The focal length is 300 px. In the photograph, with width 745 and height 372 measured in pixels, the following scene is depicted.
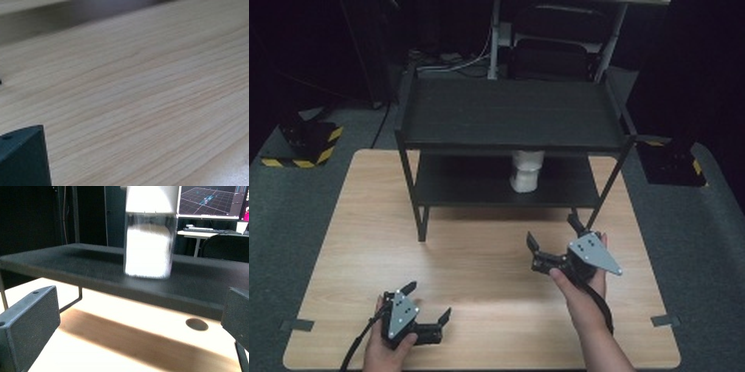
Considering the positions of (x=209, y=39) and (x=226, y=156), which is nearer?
(x=226, y=156)

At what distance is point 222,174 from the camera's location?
187 millimetres

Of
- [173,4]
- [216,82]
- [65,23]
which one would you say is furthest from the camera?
[173,4]

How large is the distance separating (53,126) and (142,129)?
0.073 m

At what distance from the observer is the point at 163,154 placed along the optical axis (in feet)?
0.685

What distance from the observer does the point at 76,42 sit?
38.2 centimetres

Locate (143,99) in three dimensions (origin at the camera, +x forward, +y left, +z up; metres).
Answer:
(0.267, -0.018, -0.006)

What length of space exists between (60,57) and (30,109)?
0.096m

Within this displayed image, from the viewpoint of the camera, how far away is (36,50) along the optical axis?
37.2cm

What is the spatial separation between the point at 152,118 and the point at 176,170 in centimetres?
5.9

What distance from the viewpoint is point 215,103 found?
25.2 cm

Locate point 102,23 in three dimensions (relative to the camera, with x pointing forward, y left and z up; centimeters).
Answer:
(42.7, 2.8, 9.5)

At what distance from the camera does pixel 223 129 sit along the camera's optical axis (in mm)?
223

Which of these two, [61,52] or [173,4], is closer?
[61,52]

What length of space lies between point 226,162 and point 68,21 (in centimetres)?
32.8

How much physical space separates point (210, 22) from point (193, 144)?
24.3cm

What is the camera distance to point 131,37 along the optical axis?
0.382 m

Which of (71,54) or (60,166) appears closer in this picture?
(60,166)

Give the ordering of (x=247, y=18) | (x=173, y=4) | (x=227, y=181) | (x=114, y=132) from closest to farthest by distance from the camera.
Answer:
(x=227, y=181) → (x=114, y=132) → (x=247, y=18) → (x=173, y=4)

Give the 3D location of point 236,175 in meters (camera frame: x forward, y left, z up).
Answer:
(0.185, -0.074, -0.055)

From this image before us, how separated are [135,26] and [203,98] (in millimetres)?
187

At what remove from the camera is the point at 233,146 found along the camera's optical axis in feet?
0.680

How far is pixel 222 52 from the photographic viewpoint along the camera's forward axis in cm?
33.0
